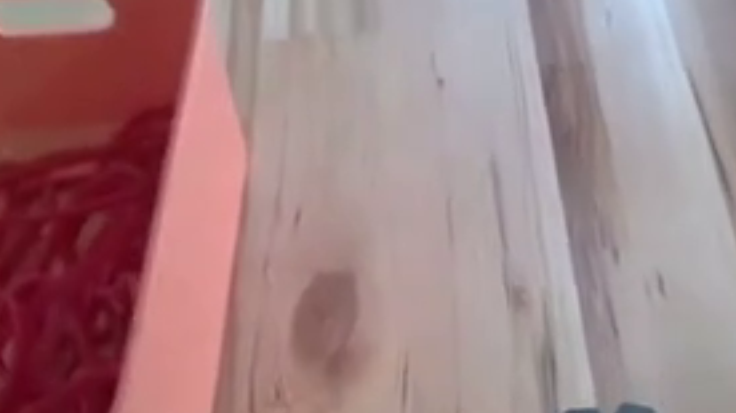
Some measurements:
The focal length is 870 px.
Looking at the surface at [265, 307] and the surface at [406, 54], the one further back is the surface at [406, 54].
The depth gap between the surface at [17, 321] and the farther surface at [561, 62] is 3.6 centimeters.
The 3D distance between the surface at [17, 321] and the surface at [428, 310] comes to 10.1 centimeters.
